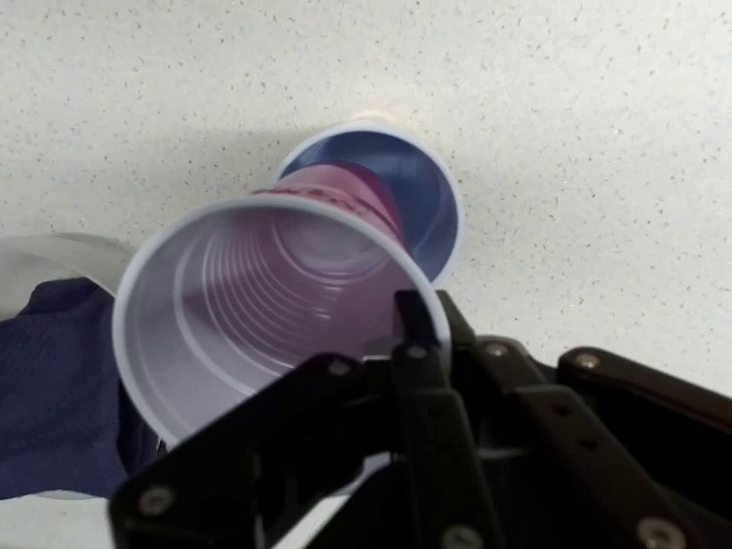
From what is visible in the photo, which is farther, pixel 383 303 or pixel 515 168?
pixel 515 168

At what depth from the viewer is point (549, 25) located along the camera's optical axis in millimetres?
344

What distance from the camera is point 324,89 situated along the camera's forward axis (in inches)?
14.28

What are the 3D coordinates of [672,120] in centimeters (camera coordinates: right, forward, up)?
(18.8, 36.1, 9.5)

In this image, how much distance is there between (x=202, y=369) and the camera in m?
0.189

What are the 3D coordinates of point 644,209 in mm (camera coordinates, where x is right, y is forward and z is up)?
(182, 383, 43)

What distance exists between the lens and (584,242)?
393 mm

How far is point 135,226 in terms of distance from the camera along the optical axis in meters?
0.405

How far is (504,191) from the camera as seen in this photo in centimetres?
38.2

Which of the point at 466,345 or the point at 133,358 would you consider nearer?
the point at 466,345

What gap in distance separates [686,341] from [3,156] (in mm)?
510

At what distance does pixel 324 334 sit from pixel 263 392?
0.375 ft

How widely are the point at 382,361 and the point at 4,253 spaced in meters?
0.388

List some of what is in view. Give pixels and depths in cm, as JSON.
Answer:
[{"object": "cup", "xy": [257, 304], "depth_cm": 22.0}]

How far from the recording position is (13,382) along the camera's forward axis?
36.9 centimetres

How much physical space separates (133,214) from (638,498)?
392 mm

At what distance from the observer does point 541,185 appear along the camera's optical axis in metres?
0.380

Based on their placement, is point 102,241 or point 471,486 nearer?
point 471,486
